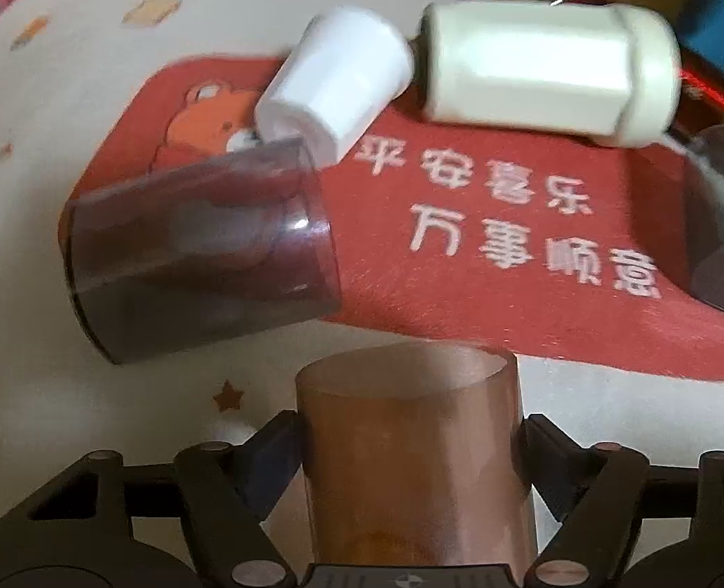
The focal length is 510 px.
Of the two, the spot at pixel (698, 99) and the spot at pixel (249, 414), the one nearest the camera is the spot at pixel (249, 414).
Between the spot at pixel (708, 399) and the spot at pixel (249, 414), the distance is 8.3 inches.
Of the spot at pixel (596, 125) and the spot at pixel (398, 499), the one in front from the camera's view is the spot at pixel (398, 499).
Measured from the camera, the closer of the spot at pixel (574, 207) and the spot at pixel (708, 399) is the spot at pixel (708, 399).
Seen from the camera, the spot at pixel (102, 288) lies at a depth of 6.0 inches.
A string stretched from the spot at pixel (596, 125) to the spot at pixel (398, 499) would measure 9.2 inches.
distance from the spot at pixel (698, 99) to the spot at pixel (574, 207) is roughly 5.2 inches
